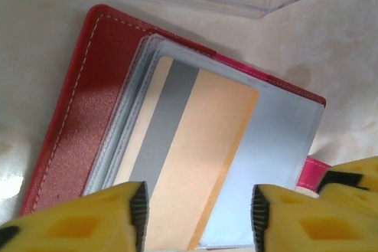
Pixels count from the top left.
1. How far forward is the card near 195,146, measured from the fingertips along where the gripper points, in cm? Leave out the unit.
4.0
